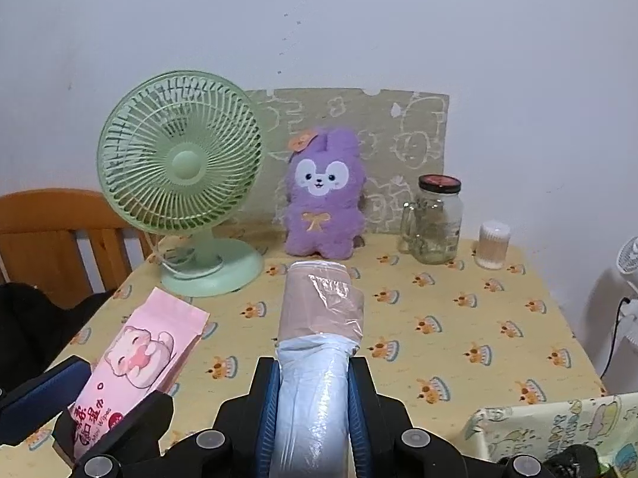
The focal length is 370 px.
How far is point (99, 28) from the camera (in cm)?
53.6
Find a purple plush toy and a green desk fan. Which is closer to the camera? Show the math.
Purple plush toy: pixel (328, 173), depth ≈ 58.2 cm
Green desk fan: pixel (179, 147), depth ≈ 38.2 cm
Compare the depths: 38.2 < 58.2
Closer: green desk fan
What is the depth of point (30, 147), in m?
0.683
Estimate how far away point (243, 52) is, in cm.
56.0
